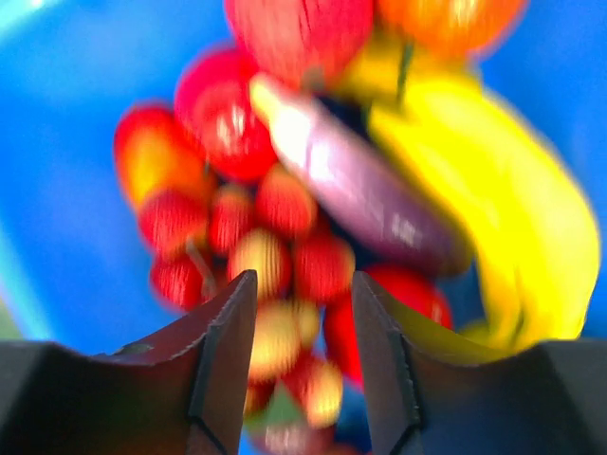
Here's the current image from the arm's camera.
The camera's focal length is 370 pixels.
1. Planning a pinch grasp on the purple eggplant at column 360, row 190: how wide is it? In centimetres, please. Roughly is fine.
Somewhere near 4 cm.
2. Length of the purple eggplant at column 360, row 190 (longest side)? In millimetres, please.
About 153 mm, I think.
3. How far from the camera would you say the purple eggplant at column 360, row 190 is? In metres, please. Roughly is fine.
It's roughly 0.20 m from the lens.
